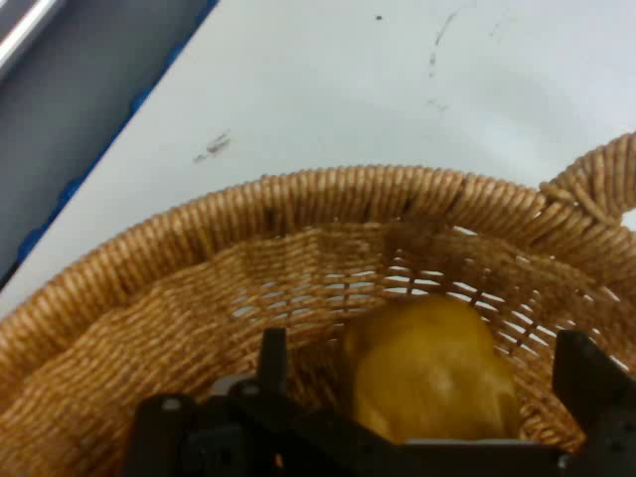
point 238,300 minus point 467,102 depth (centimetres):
-7.9
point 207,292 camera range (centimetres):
19.3
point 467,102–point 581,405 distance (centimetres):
16.4
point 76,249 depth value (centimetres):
25.1
